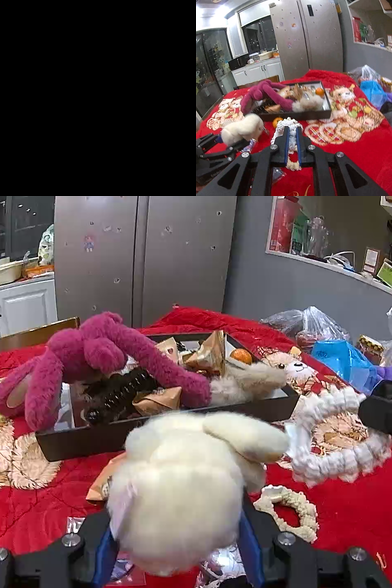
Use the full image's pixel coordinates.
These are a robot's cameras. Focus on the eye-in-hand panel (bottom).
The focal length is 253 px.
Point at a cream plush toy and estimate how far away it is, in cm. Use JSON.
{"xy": [181, 478], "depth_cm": 8.0}
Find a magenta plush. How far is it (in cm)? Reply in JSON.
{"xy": [87, 355], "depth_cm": 22.4}
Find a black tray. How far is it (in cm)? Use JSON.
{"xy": [87, 439], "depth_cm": 23.0}
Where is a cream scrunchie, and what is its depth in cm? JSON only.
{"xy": [292, 507], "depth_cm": 21.2}
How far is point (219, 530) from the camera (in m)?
0.079
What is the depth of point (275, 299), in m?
0.977
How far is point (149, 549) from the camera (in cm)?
7.7
